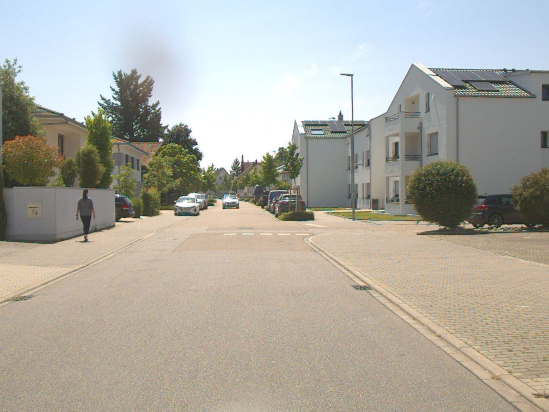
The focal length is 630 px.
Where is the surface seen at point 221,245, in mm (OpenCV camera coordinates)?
(-1611, 1149, 19237)

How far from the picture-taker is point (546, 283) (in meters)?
10.5

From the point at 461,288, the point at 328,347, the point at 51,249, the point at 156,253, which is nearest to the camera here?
the point at 328,347

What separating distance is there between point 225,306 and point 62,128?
3559 cm

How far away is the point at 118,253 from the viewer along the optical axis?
1761 cm

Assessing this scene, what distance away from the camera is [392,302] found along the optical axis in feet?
30.5

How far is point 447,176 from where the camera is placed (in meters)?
24.0

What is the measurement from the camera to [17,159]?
23.8 metres

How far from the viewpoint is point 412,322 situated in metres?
7.91

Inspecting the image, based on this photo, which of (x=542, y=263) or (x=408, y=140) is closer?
(x=542, y=263)

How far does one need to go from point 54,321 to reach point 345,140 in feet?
204

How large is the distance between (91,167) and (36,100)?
18.0ft

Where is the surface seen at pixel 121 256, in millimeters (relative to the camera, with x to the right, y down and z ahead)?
(-4071, 1289, 16658)

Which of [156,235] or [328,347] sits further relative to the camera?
[156,235]

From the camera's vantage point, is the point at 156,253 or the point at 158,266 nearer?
the point at 158,266

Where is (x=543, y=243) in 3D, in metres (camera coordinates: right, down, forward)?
(7.49, 1.00, 17.63)

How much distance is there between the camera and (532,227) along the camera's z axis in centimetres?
2467

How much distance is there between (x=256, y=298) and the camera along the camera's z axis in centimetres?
954

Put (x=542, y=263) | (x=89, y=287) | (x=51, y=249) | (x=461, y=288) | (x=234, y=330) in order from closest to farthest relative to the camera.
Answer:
1. (x=234, y=330)
2. (x=461, y=288)
3. (x=89, y=287)
4. (x=542, y=263)
5. (x=51, y=249)

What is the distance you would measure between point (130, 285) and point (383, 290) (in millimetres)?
4392

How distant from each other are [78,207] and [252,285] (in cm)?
1497

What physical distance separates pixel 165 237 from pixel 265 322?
16.3 metres

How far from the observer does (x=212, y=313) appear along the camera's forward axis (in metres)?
8.21
